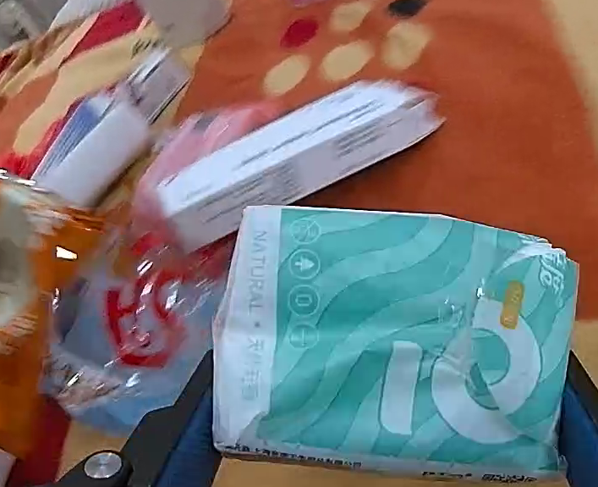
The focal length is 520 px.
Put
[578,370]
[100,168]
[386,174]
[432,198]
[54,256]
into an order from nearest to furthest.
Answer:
[578,370] < [54,256] < [432,198] < [386,174] < [100,168]

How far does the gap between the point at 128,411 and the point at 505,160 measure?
0.576 ft

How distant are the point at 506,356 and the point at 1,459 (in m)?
0.253

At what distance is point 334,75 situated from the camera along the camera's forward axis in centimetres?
29.0

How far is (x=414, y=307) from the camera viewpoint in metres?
0.094

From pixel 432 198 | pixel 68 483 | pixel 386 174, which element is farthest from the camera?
pixel 386 174

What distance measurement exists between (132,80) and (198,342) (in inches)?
9.52

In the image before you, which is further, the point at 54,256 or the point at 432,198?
the point at 432,198

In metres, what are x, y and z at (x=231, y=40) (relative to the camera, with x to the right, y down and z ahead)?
(-0.057, -0.157, 0.387)

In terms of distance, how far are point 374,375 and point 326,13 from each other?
0.316 m

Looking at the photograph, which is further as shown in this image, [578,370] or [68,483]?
[578,370]

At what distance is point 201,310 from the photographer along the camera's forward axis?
0.201 m

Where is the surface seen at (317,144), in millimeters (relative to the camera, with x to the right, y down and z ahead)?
(7, -40, 211)

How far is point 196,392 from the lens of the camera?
100 mm

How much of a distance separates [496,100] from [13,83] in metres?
0.695

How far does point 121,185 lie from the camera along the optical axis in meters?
0.301

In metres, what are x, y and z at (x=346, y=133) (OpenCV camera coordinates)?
(0.019, -0.046, 0.214)

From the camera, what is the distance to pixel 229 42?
383 millimetres

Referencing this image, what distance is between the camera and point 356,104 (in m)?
0.224

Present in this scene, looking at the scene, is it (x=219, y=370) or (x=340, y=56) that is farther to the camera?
(x=340, y=56)

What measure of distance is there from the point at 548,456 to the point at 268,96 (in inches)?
10.48

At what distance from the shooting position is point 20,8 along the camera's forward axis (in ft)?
4.875

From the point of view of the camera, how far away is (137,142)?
0.287 meters
